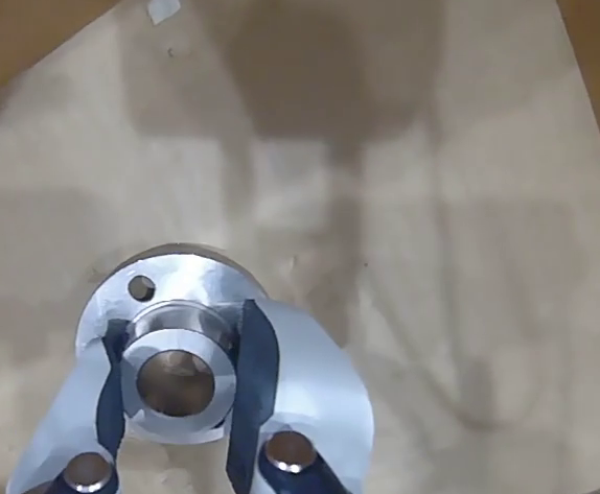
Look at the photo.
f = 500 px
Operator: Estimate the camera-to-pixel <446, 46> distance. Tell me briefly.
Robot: About 12.6 centimeters.
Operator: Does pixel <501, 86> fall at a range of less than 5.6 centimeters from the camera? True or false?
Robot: false
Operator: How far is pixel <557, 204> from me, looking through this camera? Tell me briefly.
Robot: I'd say 13.6 centimeters.
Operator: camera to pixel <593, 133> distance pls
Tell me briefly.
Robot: I'd estimate 13.2 centimeters.
